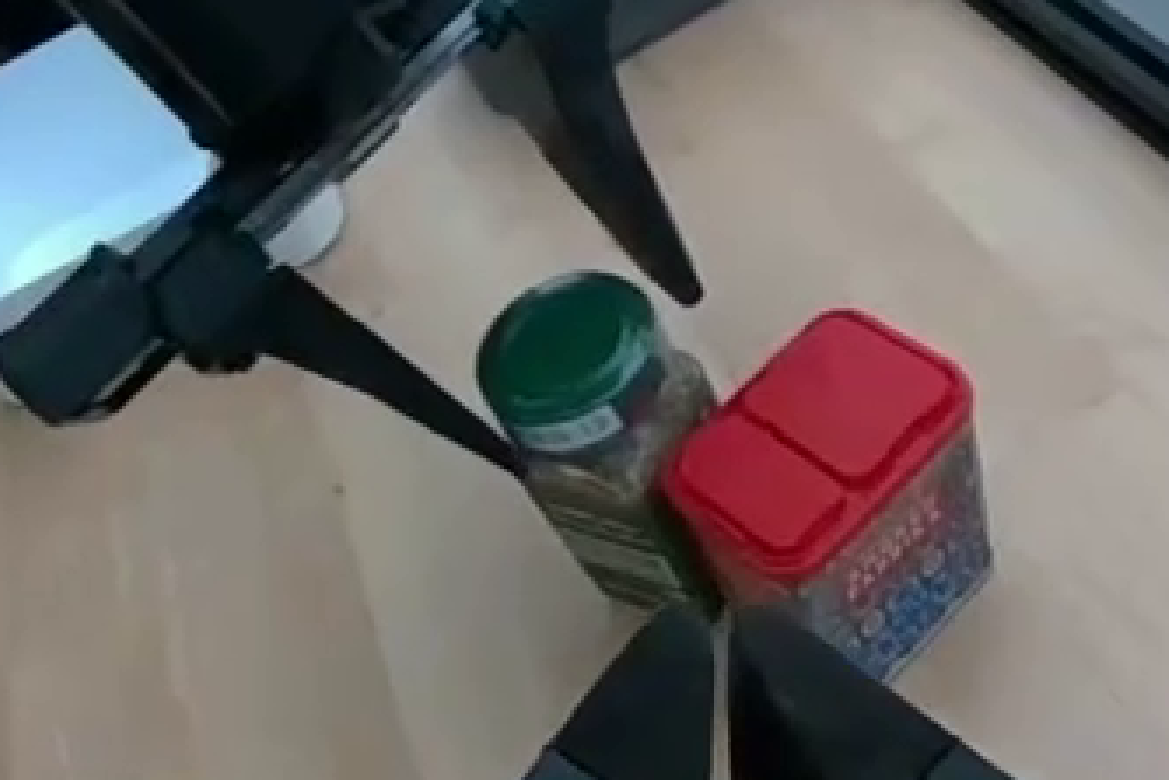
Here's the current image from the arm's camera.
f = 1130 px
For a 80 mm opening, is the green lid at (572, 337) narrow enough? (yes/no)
yes
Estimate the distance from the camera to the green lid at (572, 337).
260 mm
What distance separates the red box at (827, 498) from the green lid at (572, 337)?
68 mm
